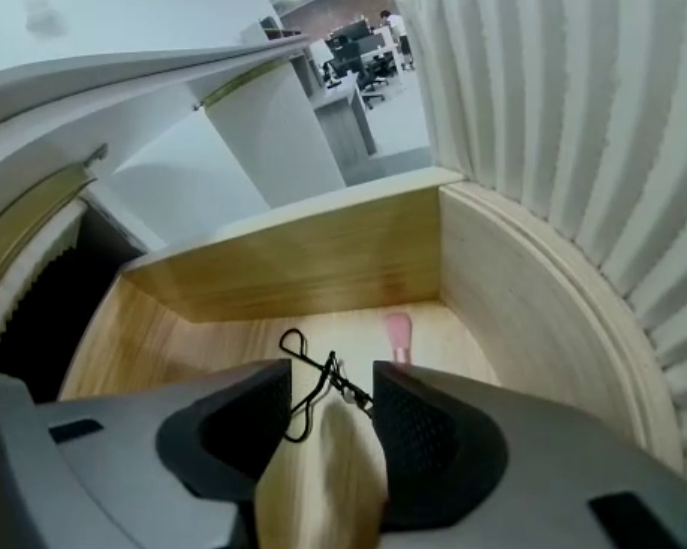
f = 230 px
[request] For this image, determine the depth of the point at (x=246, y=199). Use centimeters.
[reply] Its depth is about 97.5 centimeters.
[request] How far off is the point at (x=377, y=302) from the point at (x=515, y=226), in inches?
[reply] It's about 4.6 inches.
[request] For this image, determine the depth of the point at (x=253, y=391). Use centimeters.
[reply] Close to 7.2 centimeters.
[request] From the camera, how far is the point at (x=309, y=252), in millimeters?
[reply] About 128 millimeters.
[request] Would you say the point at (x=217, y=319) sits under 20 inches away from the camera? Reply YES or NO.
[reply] YES
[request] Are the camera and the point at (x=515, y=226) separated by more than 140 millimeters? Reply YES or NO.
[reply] NO
